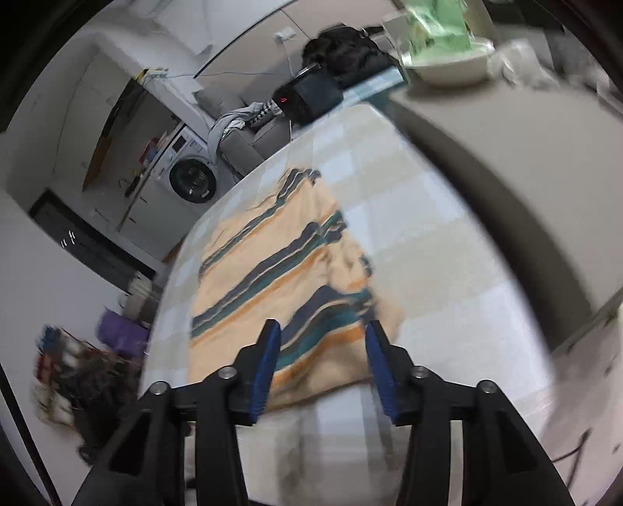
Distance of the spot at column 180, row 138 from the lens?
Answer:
1.56 m
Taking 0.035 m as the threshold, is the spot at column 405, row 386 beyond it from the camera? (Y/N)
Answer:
Y
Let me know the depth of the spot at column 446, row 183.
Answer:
0.21 m
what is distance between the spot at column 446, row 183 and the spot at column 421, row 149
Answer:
0.09 m
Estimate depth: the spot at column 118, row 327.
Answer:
1.27 m
